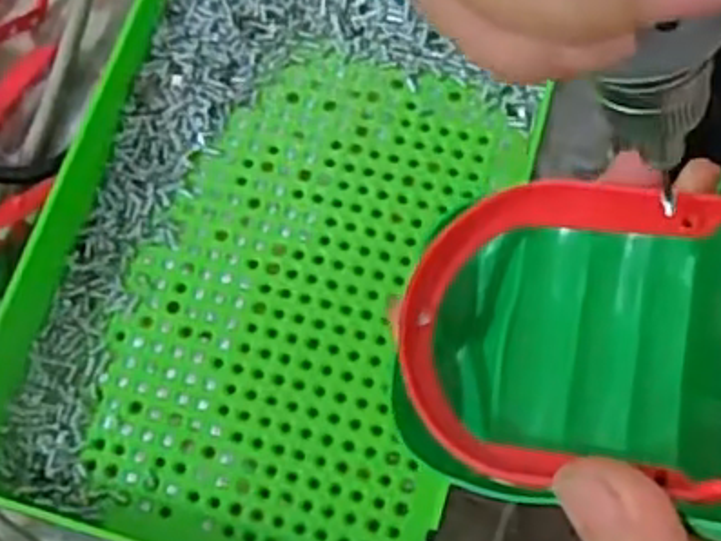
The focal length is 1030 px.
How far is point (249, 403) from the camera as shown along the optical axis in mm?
330

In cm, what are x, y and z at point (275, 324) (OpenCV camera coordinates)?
(-2.8, 1.8, 33.8)

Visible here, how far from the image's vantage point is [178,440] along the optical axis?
0.328 meters

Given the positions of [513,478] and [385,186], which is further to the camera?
[385,186]

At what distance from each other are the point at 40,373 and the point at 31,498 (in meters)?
0.040

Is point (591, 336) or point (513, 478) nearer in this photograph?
point (513, 478)

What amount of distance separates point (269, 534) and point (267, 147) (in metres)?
0.131

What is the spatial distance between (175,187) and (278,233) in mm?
41

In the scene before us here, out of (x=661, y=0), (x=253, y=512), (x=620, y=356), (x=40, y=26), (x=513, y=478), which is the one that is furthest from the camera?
(x=40, y=26)

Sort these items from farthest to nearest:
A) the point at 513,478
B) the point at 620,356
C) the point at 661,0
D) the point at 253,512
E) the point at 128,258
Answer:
the point at 128,258 → the point at 253,512 → the point at 620,356 → the point at 513,478 → the point at 661,0

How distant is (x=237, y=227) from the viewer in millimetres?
351

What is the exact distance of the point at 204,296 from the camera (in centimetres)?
34.4

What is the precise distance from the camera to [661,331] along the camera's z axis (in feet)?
0.818

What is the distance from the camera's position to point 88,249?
34.9cm

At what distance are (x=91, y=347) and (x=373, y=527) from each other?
0.109 m

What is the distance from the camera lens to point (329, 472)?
0.321 metres

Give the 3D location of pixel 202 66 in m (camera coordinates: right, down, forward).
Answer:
(-0.056, -0.073, 0.365)

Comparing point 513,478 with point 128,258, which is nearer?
point 513,478

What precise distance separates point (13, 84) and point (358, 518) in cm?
20.5

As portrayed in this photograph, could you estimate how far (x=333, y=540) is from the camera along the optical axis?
314 millimetres

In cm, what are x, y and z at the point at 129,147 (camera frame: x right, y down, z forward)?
(-8.0, -4.3, 35.8)

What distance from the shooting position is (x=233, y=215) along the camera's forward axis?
0.353 metres

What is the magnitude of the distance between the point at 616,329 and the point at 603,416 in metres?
0.022
